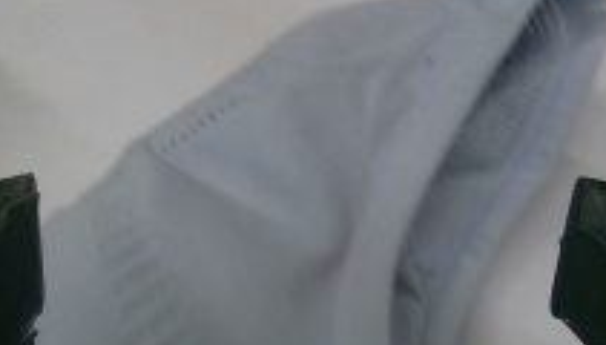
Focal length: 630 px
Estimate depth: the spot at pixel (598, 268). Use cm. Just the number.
9.0
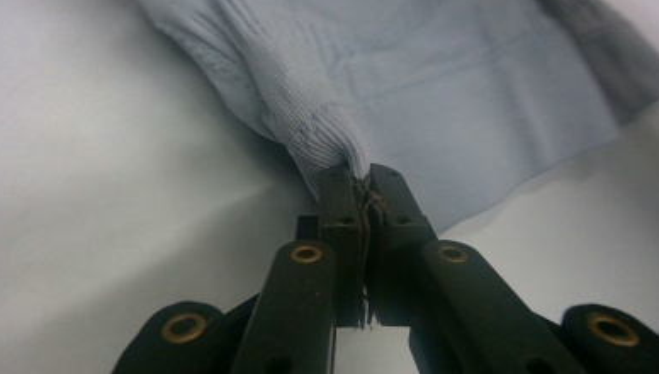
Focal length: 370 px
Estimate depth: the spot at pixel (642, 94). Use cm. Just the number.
23.1
